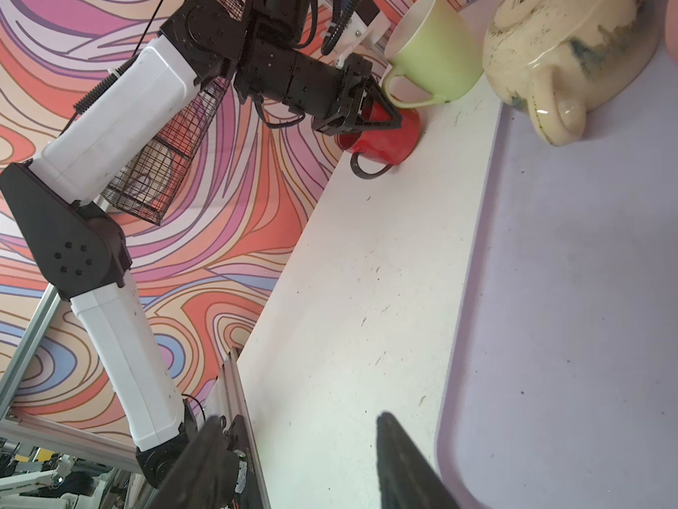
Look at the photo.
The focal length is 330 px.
Operator question: is the cream mug at (571, 38) on the right of the gripper?
A. No B. Yes
B
Distance of the red mug at (386, 146) from the gripper fingertips?
A. 413 mm B. 245 mm
A
Up or down from the gripper's aim in the wrist cam: how far to the cream mug at (571, 38)?
A. up: 101 mm B. down: 101 mm
A
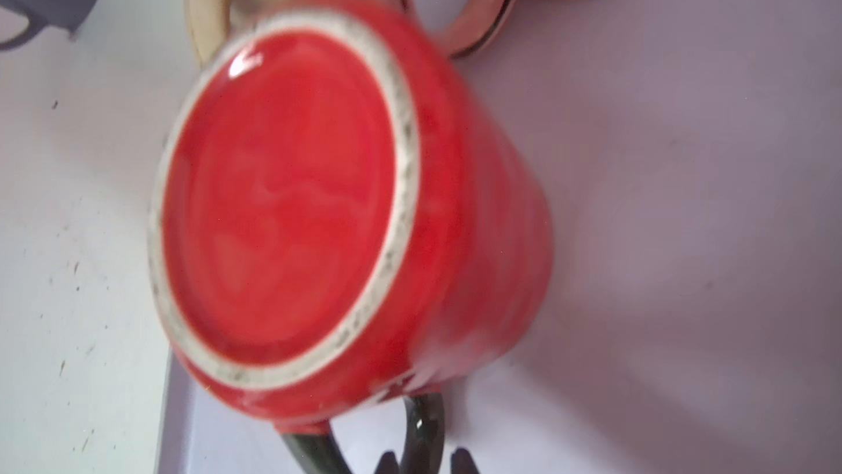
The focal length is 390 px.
Operator question: is the mug at (349, 237) on the right of the gripper?
A. Yes B. No
B
Up or down from the gripper's aim in the wrist cam: how far to the mug at (349, 237)?
A. up: 60 mm B. down: 60 mm
A
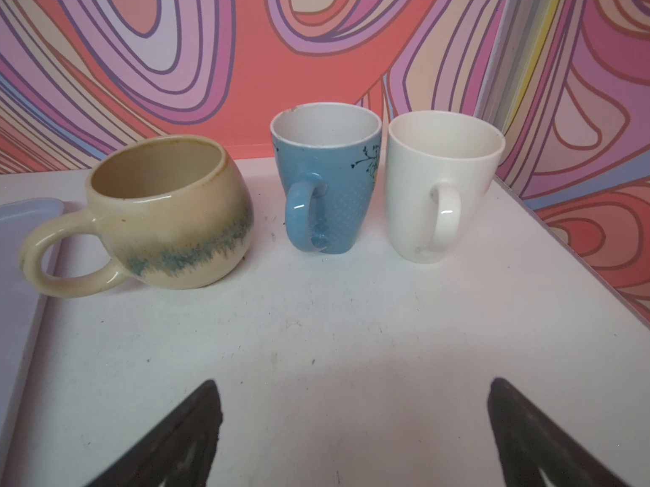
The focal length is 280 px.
Operator question: is the speckled cream mug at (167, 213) on the right of the gripper?
A. Yes B. No
B
Up or down from the gripper's aim in the wrist cam: how far to the speckled cream mug?
A. down: 21 mm B. up: 21 mm
B
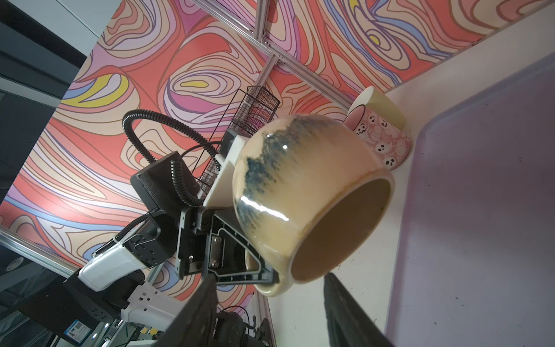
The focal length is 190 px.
Operator question: is the lilac tray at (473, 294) on the right of the gripper?
A. Yes B. No
A
Up or down from the gripper's aim in the wrist cam: how far to the lilac tray?
A. down: 102 mm B. up: 102 mm
A
